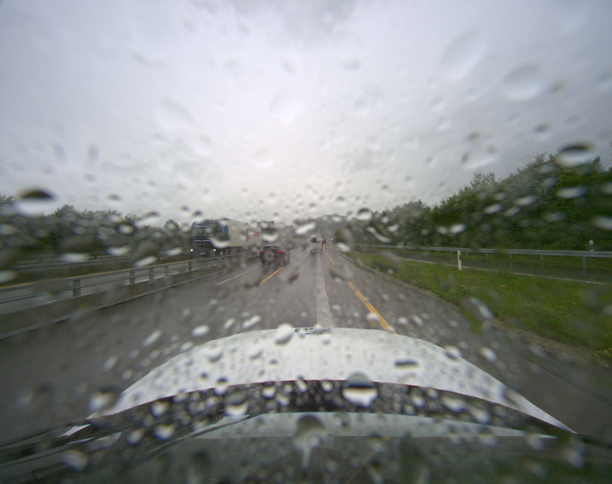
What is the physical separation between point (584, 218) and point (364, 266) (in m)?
15.4

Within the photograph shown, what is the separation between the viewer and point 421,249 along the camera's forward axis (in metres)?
33.0

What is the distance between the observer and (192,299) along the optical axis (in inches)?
370

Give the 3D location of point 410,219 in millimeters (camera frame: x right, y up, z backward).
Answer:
(15808, 3262, -36190)

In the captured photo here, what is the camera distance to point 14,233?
29.5 meters

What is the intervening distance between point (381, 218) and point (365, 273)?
39508 mm

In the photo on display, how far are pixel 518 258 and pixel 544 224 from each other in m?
4.60

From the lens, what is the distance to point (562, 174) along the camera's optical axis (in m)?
19.1

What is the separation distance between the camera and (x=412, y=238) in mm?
35300

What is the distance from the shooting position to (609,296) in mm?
5660

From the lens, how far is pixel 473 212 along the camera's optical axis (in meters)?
24.7

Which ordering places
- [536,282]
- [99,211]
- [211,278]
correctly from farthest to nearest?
[99,211] > [211,278] > [536,282]

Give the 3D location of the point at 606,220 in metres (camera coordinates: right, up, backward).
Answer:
(21.08, 1.43, -16.26)

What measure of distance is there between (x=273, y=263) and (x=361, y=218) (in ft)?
202

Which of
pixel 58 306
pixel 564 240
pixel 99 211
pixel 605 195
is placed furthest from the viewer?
pixel 99 211

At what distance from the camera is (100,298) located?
5.41m

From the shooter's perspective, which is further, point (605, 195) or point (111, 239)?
point (111, 239)

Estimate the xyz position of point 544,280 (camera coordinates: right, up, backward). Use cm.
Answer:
(768, -129, -751)

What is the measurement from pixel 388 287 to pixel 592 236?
1737cm

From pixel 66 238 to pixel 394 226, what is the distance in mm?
53554

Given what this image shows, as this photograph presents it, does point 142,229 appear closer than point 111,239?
No

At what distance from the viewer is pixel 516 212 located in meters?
19.6

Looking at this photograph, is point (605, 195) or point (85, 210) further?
point (85, 210)
